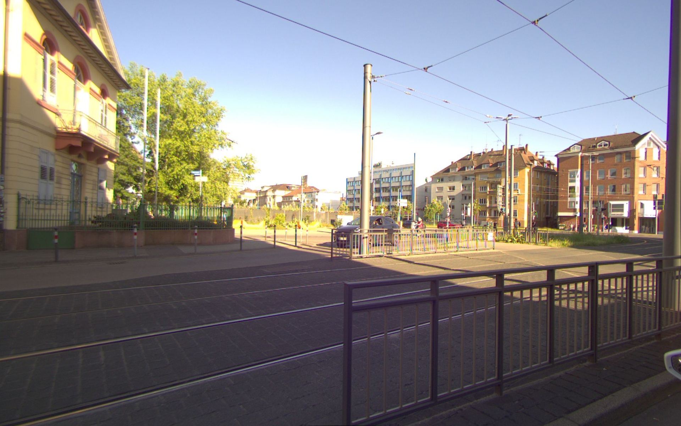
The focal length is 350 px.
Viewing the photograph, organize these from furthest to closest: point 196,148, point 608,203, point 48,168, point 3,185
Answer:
1. point 608,203
2. point 196,148
3. point 48,168
4. point 3,185

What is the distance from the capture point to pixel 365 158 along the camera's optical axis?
12.0 meters

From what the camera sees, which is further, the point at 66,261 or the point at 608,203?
the point at 608,203

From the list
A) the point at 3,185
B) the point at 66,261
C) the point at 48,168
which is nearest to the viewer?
the point at 66,261

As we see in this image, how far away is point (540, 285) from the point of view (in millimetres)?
7305

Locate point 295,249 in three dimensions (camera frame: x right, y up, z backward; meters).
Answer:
(-1.93, -1.35, -14.34)

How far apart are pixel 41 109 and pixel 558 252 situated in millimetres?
21386

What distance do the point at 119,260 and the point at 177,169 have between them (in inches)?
1707

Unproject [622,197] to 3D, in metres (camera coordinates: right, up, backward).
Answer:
(57.68, 3.68, -72.16)

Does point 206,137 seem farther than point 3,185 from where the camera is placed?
Yes

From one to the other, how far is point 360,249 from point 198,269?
5410mm

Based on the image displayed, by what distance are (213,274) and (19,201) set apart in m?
9.81

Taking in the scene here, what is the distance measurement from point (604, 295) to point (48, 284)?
1030cm

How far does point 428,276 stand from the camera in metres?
7.98

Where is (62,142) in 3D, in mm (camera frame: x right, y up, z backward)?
(-11564, 2902, -14408)

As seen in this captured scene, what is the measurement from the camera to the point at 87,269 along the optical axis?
854 cm

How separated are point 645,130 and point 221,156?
82406 mm

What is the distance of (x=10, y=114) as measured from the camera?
38.8 ft

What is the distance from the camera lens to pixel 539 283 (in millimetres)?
7546

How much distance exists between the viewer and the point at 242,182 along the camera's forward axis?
2339 inches

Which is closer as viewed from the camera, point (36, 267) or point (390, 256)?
point (36, 267)

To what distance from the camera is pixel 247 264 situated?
9.30 meters

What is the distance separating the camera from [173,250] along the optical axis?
12.9 meters
